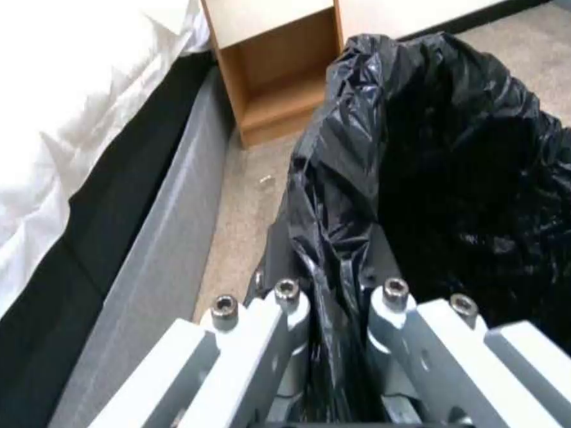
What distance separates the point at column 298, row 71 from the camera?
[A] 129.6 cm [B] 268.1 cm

[A] 129.6 cm

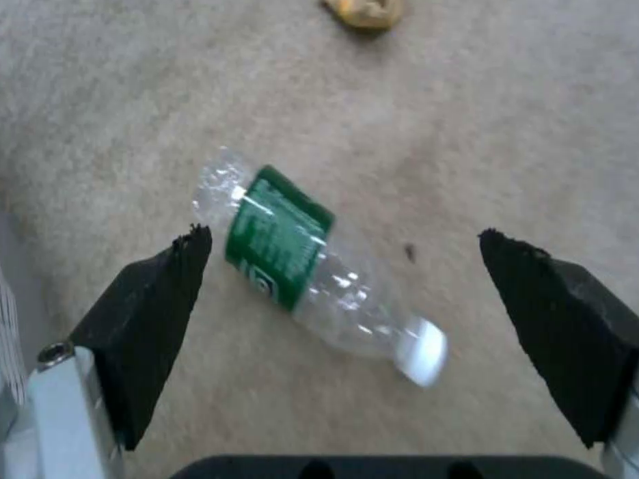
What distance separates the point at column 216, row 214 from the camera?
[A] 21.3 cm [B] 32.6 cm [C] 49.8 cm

[A] 21.3 cm

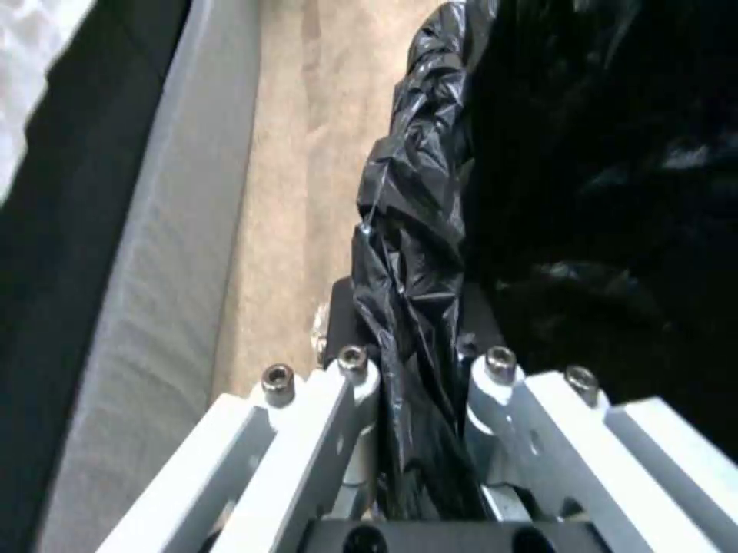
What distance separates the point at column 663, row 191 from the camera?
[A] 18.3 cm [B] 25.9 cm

[A] 18.3 cm

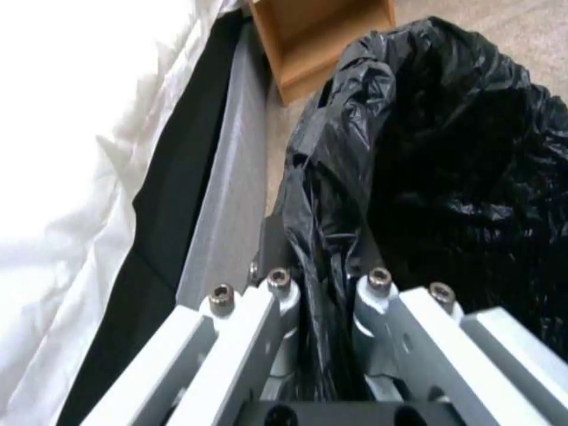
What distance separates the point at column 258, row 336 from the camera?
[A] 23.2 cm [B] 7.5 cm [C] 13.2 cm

[B] 7.5 cm

